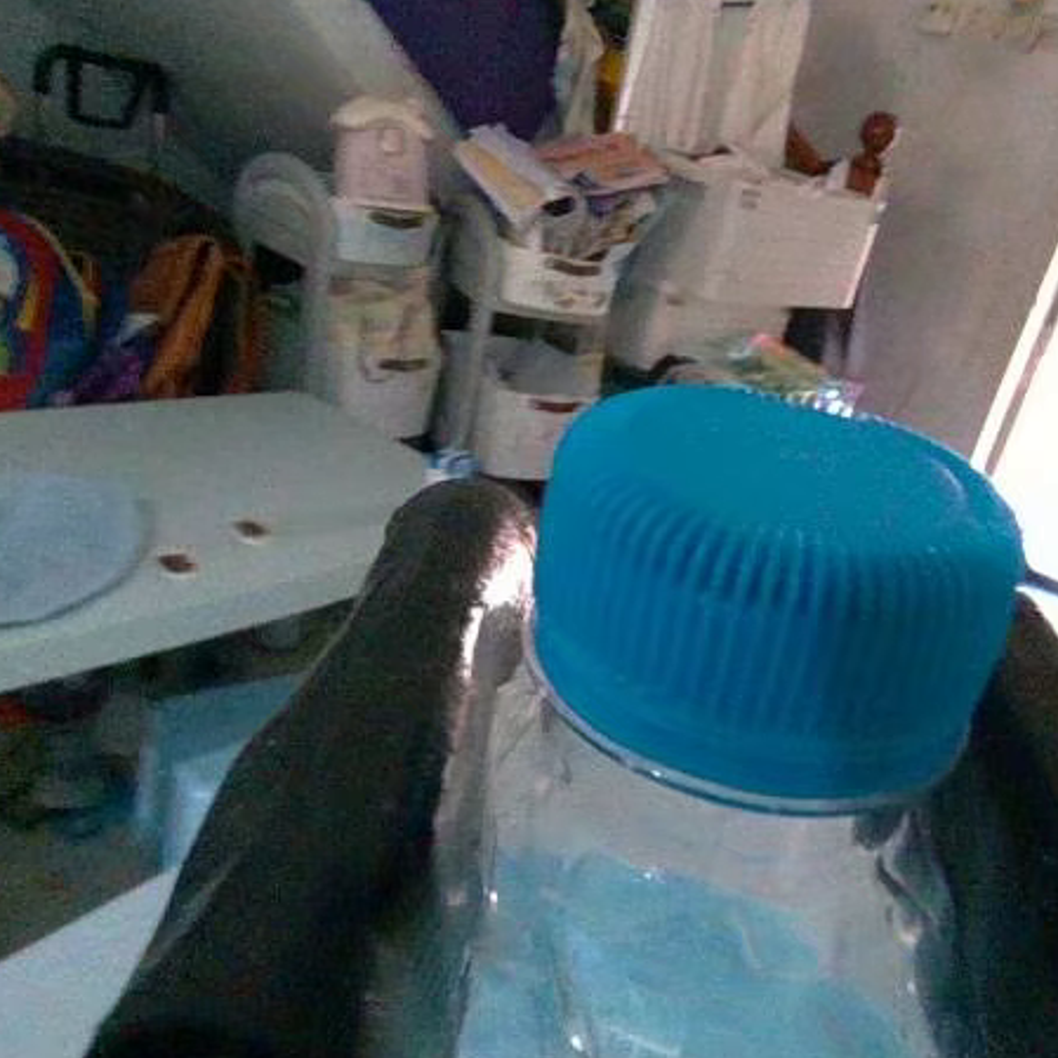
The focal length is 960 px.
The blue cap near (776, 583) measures 3.2 centimetres across.
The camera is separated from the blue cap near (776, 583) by 5.8 centimetres.
